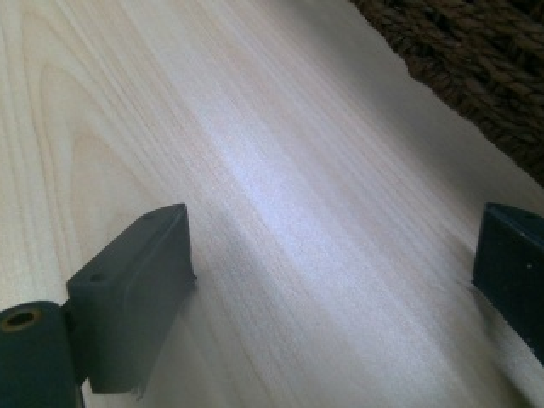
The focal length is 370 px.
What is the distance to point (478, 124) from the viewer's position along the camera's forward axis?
0.390ft

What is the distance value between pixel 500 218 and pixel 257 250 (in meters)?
0.062

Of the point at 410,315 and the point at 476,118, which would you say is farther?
the point at 476,118

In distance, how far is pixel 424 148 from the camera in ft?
0.390

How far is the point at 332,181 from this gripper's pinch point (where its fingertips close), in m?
0.015

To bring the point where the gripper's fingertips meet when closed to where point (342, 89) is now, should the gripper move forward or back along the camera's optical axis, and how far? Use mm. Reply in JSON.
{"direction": "forward", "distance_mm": 23}

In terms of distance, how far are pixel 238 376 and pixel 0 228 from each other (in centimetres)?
8.5

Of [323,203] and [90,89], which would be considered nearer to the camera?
[323,203]

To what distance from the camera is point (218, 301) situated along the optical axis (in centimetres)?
10.1

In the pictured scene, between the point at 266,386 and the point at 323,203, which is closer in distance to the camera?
the point at 266,386

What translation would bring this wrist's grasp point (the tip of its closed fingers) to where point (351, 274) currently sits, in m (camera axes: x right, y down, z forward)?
(0.004, 0.013, -0.010)

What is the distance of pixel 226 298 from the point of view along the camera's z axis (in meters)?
0.101

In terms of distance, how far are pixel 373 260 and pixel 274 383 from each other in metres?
0.041

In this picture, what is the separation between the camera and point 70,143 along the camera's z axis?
5.16 inches

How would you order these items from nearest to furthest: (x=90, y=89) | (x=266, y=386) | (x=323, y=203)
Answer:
(x=266, y=386)
(x=323, y=203)
(x=90, y=89)

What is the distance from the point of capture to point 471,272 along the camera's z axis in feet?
0.323

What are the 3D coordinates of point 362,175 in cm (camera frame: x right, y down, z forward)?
(2.9, -0.9, 11.6)

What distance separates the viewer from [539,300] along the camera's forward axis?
65 millimetres

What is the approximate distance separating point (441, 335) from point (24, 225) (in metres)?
0.123

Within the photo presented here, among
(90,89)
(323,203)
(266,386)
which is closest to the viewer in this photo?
(266,386)

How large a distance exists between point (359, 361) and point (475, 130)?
8.6cm

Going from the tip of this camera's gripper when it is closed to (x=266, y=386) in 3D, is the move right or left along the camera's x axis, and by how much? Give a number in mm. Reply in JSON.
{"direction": "left", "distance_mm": 19}

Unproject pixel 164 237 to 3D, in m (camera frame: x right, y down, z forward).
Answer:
(-0.022, 0.007, 0.078)

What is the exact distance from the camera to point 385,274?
100 mm

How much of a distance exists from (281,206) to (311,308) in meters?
0.032

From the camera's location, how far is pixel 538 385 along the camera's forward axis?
84 mm

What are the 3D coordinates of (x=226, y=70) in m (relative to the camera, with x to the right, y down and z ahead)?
(-0.017, -0.051, 0.143)
